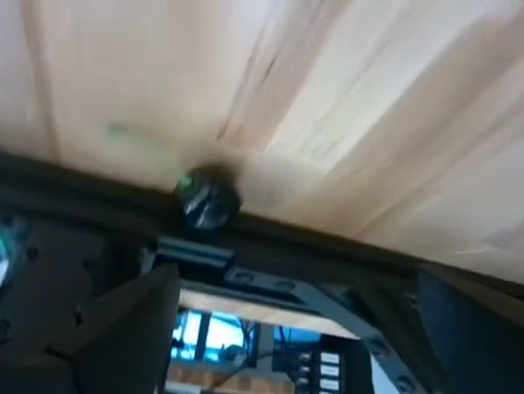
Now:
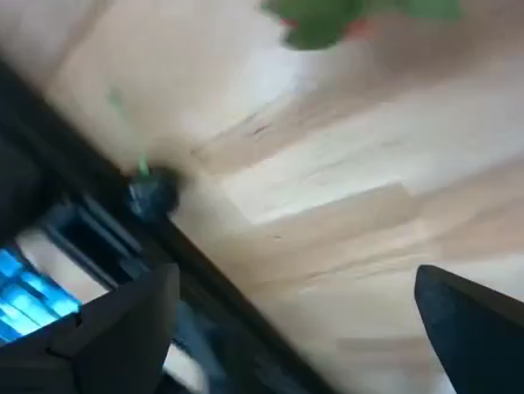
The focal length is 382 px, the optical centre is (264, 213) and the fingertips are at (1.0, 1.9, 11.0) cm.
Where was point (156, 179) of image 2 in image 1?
[206, 184]
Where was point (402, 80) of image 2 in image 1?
out of view
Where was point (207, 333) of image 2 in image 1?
[341, 296]
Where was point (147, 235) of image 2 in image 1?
[236, 239]
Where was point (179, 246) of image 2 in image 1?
[270, 231]
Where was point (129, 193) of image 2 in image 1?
[185, 211]
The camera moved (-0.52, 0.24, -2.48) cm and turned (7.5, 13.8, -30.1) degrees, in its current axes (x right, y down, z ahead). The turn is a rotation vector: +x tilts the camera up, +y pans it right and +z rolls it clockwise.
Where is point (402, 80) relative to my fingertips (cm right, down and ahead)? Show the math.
In image 1: out of view, so can't triangulate
Depth ≈ 10.3 cm
Right of the camera = (x - centre x) * depth / focal length = (402 - 264) * 10.3 / 382 = 3.7 cm
Down from the camera = (y - centre y) * depth / focal length = (80 - 213) * 10.3 / 382 = -3.6 cm
From the fingertips = (right, down, depth) - fingertips = (3.7, -3.6, 10.3) - (1.0, 1.9, 11.0) = (2.7, -5.5, -0.7) cm
Would closing now pinch that exact spot? no
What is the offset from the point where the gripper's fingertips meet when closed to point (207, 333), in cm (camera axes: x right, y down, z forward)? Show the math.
In image 1: (341, 296)
Lens distortion: small
With the camera's turn undone = (341, 296) rotated by (-7.5, -13.8, 30.1) degrees = (186, 352)
Disparity in x = 186 - 207 = -21 px
Pixels from centre = 186 - 264 = -78 px
Depth = (focal length * move right - pixels from centre * move ahead) / disparity = (382 * (-0.52) - (-78) * (-2.48)) / (-21) = (-198.64 - 193.44) / (-21) = -392.08 / (-21) = 18.7 cm
Right of the camera = (x - centre x) * depth / focal length = (207 - 264) * 18.7 / 382 = -2.8 cm
Down from the camera = (y - centre y) * depth / focal length = (333 - 213) * 18.7 / 382 = 5.9 cm
From the fingertips = (right, down, depth) - fingertips = (-2.8, 5.9, 18.7) - (1.0, 1.9, 11.0) = (-3.8, 4.0, 7.7) cm
Would closing now pinch that exact spot? no
